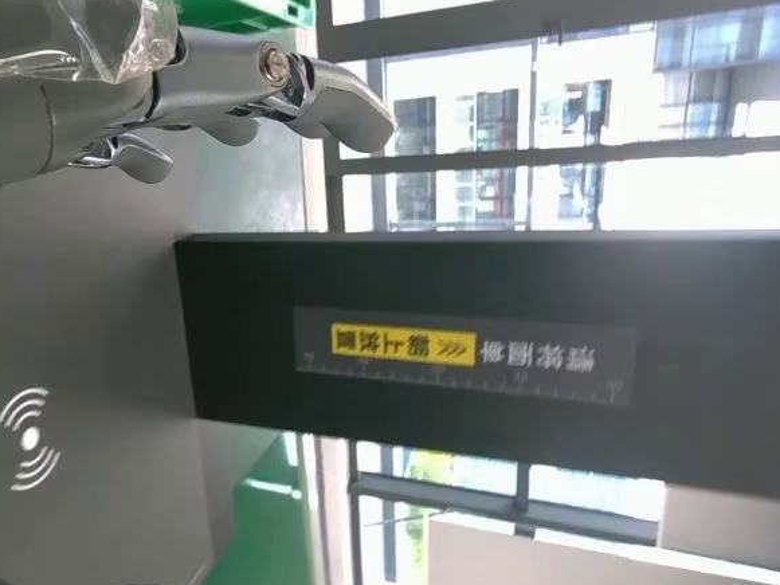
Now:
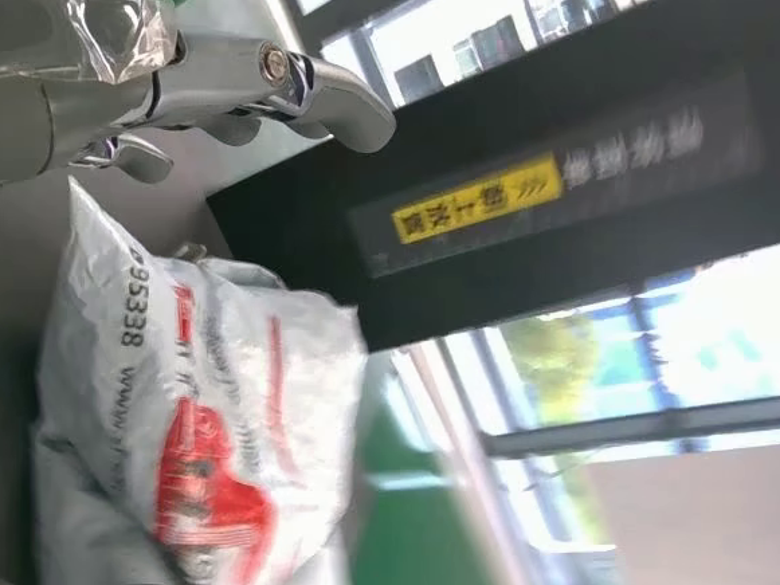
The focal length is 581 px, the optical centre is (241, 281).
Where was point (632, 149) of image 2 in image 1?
[541, 351]
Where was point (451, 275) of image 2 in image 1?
[363, 392]
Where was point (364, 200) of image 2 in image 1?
[313, 304]
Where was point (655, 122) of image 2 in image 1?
[563, 340]
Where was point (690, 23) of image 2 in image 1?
[615, 277]
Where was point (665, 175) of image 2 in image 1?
[556, 381]
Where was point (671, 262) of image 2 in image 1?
[537, 450]
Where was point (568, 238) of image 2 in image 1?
[466, 400]
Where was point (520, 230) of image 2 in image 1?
[430, 379]
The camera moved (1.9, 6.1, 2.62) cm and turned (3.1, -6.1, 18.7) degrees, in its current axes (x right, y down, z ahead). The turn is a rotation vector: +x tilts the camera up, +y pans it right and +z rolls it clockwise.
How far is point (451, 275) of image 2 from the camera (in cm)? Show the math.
Match in image 1: (363, 392)
Lens distortion: small
With the camera's turn undone = (363, 392) rotated by (-3.1, 6.1, -18.7) degrees = (466, 371)
Shift in y = 371 − 275 = 96 px
Pixels from centre = 371 − 281 = 90 px
Depth = (focal length × move down − pixels from centre × move ahead) / shift = (581 × 6.1 − 90 × 2.62) / 96 = (3544.1 − 235.8) / 96 = 3308.3 / 96 = 34.5 cm
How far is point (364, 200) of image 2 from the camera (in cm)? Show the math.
Match in image 1: (313, 304)
Lens distortion: small
With the camera's turn undone = (313, 304) rotated by (-3.1, 6.1, -18.7) degrees = (385, 301)
Shift in y = 301 − 200 = 101 px
Pixels from centre = 301 − 281 = 20 px
Depth = (focal length × move down − pixels from centre × move ahead) / shift = (581 × 6.1 − 20 × 2.62) / 101 = (3544.1 − 52.4) / 101 = 3491.7 / 101 = 34.6 cm
